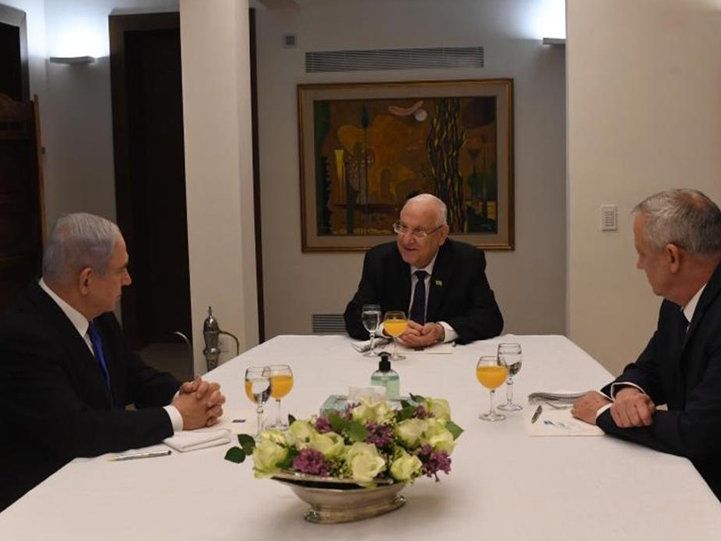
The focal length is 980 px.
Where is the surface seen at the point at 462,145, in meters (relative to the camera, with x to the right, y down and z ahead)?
(0.78, -0.96, 7.43)

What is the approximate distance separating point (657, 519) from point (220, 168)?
14.7ft

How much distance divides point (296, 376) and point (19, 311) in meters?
0.97

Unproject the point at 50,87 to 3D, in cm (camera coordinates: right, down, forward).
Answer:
(-248, -147, 790)

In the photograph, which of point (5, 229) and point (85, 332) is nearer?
point (85, 332)

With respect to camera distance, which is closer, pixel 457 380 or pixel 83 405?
pixel 83 405

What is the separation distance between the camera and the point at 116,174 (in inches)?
311

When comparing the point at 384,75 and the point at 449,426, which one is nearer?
the point at 449,426

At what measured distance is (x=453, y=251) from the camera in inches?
173

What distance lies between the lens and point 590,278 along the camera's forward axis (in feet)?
18.8

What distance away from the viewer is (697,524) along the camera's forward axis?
68.9 inches

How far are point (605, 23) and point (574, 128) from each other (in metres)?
0.63

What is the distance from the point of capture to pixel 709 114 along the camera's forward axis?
564cm

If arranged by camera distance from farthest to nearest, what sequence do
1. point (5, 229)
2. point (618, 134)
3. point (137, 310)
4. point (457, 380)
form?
point (137, 310)
point (5, 229)
point (618, 134)
point (457, 380)

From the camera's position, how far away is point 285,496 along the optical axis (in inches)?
76.4

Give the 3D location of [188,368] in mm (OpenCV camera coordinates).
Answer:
(-1331, 757, 7597)

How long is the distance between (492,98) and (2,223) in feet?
11.9

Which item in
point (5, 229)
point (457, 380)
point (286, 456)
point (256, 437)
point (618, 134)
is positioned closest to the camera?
point (286, 456)

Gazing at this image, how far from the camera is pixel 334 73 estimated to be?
7.51 meters

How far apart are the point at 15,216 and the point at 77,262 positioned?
4478 mm

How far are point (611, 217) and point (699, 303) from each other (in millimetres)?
3178

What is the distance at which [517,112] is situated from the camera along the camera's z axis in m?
7.39

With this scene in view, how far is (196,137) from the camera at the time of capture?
5.91 meters
